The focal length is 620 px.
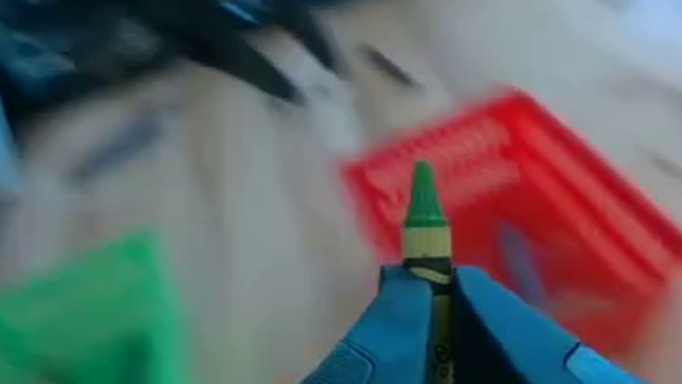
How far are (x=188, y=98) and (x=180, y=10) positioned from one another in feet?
0.878

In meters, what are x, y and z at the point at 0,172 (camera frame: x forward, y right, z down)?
(0.561, -0.293, -0.016)

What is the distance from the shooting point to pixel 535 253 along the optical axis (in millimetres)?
317

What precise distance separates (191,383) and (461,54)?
0.313 metres

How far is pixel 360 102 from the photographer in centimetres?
48.3

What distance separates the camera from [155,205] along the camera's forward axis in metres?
0.466

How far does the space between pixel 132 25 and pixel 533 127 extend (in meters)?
0.212

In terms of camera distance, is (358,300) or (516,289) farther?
(358,300)

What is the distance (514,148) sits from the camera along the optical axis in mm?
346

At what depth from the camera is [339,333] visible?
12.89 inches

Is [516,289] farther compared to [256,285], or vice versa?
[256,285]

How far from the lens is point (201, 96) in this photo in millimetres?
571

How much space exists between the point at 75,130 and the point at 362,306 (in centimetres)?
38.8

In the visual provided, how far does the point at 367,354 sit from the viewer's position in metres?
0.072

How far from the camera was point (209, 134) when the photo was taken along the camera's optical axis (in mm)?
518

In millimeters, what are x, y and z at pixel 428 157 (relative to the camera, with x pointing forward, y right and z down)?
(341, 49, -19)

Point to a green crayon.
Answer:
(425,216)
